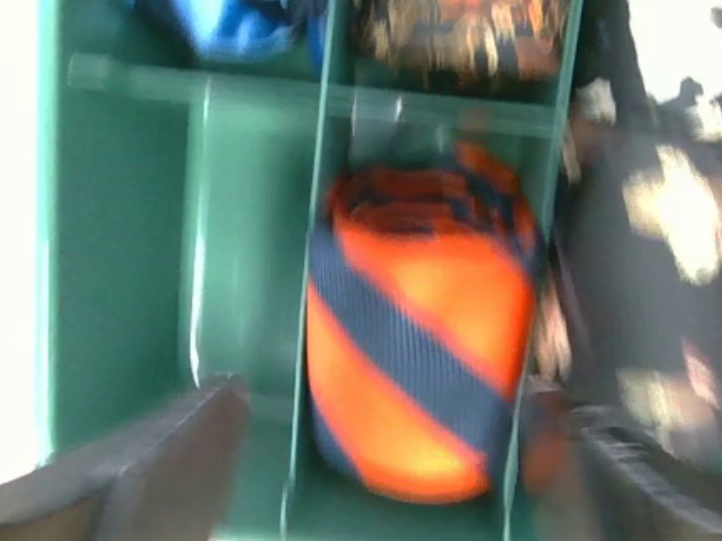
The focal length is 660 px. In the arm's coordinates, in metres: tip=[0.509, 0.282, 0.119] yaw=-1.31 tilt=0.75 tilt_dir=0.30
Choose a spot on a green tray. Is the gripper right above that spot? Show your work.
Green tray: at (184, 179)
Where the gripper would land: (379, 380)
Error right in the picture: about -0.073 m
Error up in the picture: about 0.053 m
Picture right, in the arm's axes = (cos(yaw), sin(yaw)) = (cos(-1.31), sin(-1.31)) = (0.258, -0.966)
Picture up, in the arm's axes = (-sin(yaw), cos(yaw)) = (0.966, 0.258)
Move = error right * picture right + error up * picture up = -0.073 * (0.258, -0.966) + 0.053 * (0.966, 0.258) = (0.032, 0.084) m
Goal = tip + move = (0.509, 0.282) + (0.032, 0.084) = (0.541, 0.366) m
Length of the move = sqrt(0.032^2 + 0.084^2) = 0.090 m
Lined up (within 0.02 m)? 0.090 >= 0.02, so no
